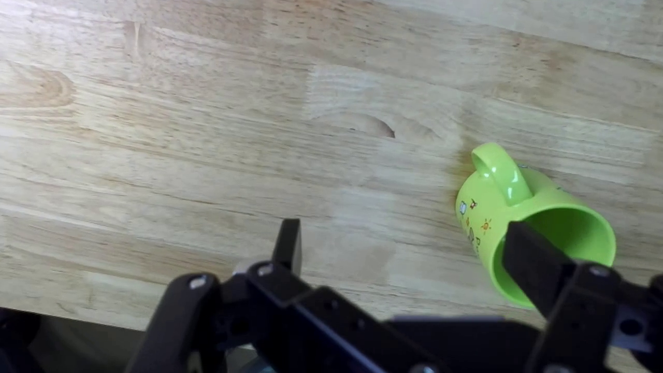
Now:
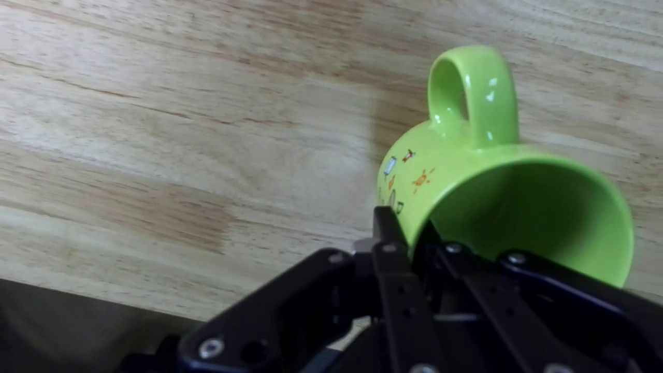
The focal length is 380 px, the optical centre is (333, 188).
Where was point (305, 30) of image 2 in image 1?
[338, 158]
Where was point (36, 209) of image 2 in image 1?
[143, 278]
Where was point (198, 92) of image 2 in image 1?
[263, 199]
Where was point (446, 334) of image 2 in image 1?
on the gripper
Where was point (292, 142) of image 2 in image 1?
[330, 229]
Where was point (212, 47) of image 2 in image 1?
[273, 171]
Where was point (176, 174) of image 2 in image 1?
[246, 252]
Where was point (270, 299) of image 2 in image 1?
on the gripper
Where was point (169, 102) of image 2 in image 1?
[242, 206]
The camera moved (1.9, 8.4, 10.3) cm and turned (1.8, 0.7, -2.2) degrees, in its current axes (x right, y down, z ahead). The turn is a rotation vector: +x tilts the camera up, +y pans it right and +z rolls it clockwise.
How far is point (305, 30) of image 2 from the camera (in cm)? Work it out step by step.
In image 1: (338, 158)
Lens distortion: small
Without the rotation = (338, 158) rotated by (-1.8, -0.7, 2.2) degrees = (334, 170)
Parallax in y = 170 - 30 = 140 px
Pixels from centre = 170 - 188 = -18 px
Depth = (focal length * move down - pixels from centre * move ahead) / parallax = (380 * 8.4 - (-18) * 10.3) / 140 = (3192 - (-185.4)) / 140 = 3377.4 / 140 = 24.1 cm
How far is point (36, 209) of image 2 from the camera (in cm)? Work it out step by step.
In image 1: (143, 278)
Lens distortion: small
Without the rotation = (143, 278) rotated by (-1.8, -0.7, 2.2) degrees = (132, 284)
Parallax in x = 132 - 36 = 96 px
Pixels from centre = 132 - 333 = -201 px
Depth = (focal length * move right - pixels from centre * move ahead) / parallax = (380 * 1.9 - (-201) * 10.3) / 96 = (722 - (-2070.3)) / 96 = 2792.3 / 96 = 29.1 cm
